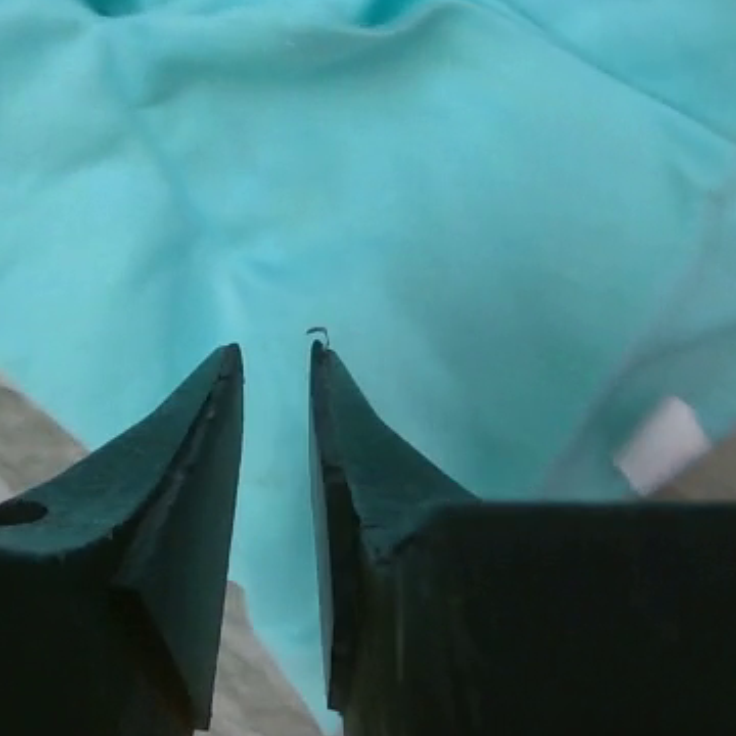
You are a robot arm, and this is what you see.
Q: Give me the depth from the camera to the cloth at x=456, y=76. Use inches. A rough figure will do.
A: 8
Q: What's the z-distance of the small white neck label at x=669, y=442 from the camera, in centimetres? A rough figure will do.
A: 23
